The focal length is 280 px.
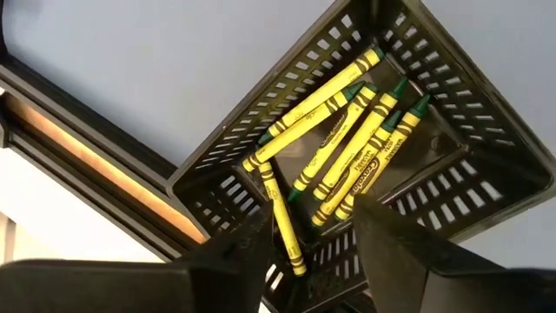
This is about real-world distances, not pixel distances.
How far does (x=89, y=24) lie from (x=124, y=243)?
18.9cm

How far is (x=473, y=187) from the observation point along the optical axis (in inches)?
5.32

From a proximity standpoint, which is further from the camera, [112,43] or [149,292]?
[112,43]

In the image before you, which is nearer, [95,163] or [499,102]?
[499,102]

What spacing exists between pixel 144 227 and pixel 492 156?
253mm

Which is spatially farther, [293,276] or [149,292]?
[293,276]

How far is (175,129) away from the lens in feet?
0.717

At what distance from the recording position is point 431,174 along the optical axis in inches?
6.60

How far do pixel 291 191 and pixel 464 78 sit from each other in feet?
0.406

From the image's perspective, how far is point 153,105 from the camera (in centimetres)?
21.9

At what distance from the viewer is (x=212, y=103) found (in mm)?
203

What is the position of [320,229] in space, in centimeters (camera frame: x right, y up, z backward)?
(2.9, -5.1, -20.5)

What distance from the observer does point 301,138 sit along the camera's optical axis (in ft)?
0.623

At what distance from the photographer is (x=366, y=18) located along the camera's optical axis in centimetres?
13.2

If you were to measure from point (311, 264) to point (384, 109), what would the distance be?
0.119 meters

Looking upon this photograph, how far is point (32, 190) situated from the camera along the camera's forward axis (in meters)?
0.281

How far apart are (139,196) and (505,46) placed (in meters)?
0.277

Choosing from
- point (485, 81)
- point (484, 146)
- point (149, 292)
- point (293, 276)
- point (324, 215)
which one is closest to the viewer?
point (149, 292)

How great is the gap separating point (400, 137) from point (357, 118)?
0.027 m

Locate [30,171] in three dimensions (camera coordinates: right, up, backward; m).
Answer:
(-0.245, -0.012, -0.273)

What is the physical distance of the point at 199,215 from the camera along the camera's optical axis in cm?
17.4

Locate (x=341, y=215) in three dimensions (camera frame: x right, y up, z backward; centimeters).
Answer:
(3.9, -3.6, -18.1)

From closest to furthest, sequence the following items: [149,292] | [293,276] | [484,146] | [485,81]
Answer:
[149,292]
[485,81]
[484,146]
[293,276]
